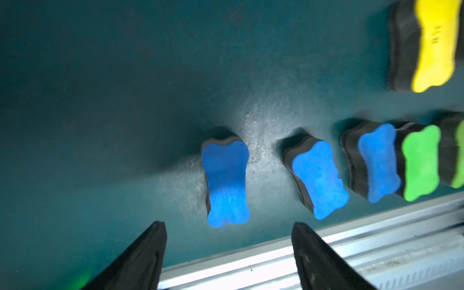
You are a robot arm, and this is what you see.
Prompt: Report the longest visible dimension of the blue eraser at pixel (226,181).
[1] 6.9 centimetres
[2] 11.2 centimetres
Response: 1

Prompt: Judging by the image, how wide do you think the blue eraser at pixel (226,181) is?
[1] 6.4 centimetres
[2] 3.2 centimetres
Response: 2

